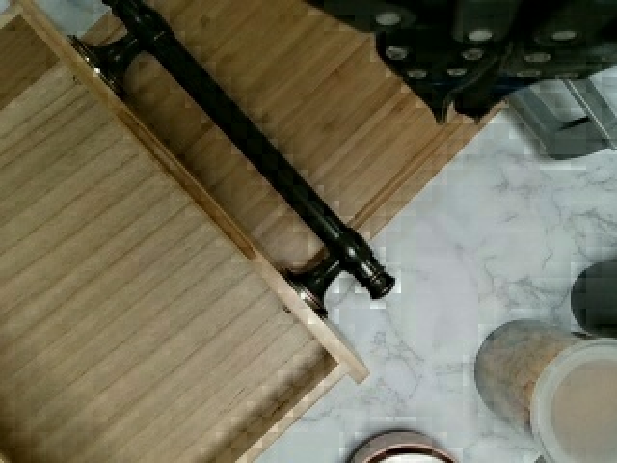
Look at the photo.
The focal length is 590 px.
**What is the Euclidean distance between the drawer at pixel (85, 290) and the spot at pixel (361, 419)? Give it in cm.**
26.0

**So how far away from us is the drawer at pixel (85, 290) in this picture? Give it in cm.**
51.0

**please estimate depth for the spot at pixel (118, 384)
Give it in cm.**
50.8

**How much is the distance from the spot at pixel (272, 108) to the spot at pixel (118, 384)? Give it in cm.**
26.7

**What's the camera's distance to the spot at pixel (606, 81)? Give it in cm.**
46.8

